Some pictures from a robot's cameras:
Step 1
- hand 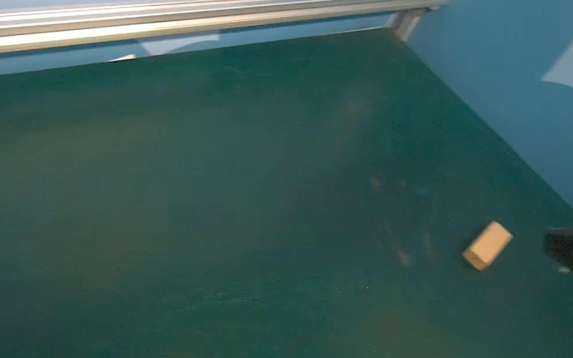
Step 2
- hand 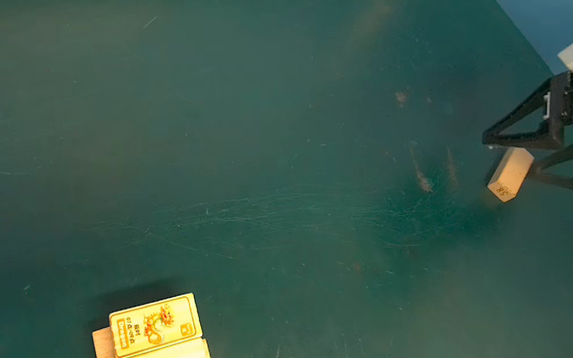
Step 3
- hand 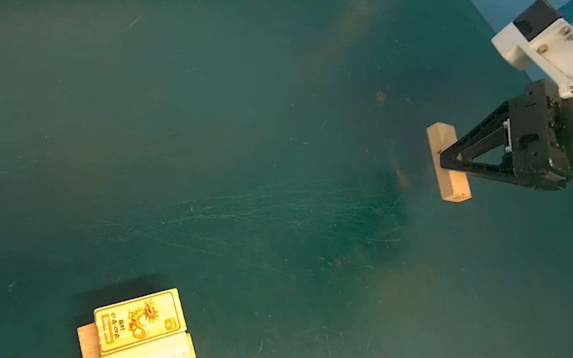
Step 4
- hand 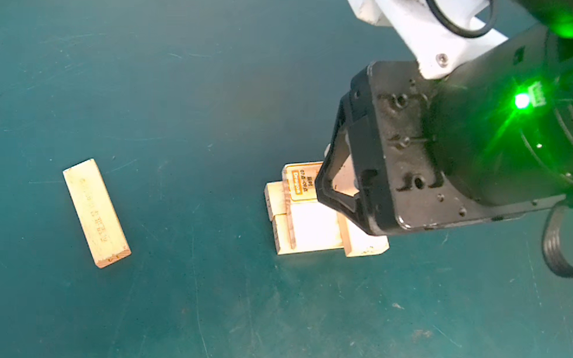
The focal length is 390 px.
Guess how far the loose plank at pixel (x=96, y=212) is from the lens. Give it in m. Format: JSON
{"result_m": 0.267}
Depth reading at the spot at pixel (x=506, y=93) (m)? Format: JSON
{"result_m": 0.147}
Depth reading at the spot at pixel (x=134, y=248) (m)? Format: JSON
{"result_m": 0.276}
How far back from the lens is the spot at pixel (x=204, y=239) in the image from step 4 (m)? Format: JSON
{"result_m": 0.290}
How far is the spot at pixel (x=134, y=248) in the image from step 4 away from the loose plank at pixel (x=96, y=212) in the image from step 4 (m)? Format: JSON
{"result_m": 0.038}
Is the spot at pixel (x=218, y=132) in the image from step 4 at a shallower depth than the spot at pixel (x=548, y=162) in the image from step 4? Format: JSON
{"result": false}
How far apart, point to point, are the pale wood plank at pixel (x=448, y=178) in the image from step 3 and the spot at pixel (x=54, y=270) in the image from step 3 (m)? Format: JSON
{"result_m": 0.363}
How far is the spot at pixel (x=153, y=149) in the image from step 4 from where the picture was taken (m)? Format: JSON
{"result_m": 0.309}
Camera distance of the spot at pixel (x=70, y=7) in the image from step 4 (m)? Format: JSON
{"result_m": 0.346}
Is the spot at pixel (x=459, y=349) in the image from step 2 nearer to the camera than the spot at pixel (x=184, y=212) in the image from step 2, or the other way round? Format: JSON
{"result": "spot at pixel (x=184, y=212) in the image from step 2"}
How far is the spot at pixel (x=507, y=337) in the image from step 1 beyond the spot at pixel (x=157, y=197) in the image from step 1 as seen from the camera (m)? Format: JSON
{"result_m": 0.074}
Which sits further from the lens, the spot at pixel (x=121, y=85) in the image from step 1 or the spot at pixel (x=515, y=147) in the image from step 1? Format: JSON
{"result": "spot at pixel (x=515, y=147) in the image from step 1"}
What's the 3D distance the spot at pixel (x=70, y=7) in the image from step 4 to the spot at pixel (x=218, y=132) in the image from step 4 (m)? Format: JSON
{"result_m": 0.190}
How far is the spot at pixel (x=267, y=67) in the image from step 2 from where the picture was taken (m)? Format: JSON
{"result_m": 0.432}
